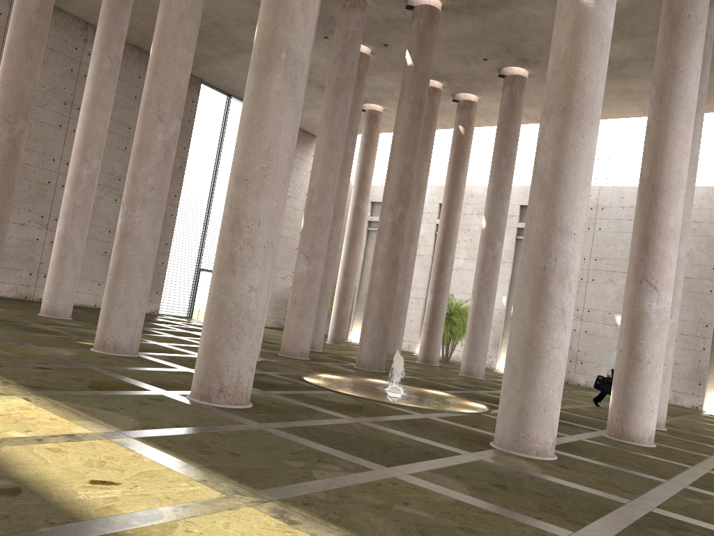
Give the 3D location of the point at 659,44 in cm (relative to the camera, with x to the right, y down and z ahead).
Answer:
(572, -423, 1170)

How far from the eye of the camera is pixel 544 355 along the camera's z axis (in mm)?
8069

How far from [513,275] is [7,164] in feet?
66.2

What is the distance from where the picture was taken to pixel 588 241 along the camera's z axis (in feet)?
83.4

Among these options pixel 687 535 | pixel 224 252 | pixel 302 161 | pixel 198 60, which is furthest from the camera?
pixel 302 161

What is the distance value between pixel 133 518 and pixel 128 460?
1249 millimetres

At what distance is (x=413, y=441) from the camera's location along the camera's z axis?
7763mm

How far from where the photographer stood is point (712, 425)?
17.2 metres

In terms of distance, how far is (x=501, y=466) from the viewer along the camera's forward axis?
7119mm

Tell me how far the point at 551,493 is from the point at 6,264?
68.8ft

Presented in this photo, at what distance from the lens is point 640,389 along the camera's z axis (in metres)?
10.9

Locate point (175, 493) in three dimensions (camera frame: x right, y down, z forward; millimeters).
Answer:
(-1293, 1601, 4402)

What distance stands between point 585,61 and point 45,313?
1500 centimetres

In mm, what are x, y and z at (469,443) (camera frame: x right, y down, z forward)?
(1502, 2339, 8247)

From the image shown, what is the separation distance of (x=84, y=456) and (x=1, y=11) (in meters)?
21.1

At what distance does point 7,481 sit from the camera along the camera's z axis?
4080 mm

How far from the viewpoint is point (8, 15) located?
68.6 feet

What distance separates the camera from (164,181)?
1173 cm

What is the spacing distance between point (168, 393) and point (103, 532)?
4.84 metres

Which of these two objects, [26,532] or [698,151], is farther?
[698,151]

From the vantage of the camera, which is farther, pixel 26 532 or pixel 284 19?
pixel 284 19

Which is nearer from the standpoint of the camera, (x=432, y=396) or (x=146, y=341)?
(x=432, y=396)

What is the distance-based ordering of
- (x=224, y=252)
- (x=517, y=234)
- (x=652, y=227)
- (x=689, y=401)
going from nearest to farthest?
(x=224, y=252)
(x=652, y=227)
(x=689, y=401)
(x=517, y=234)
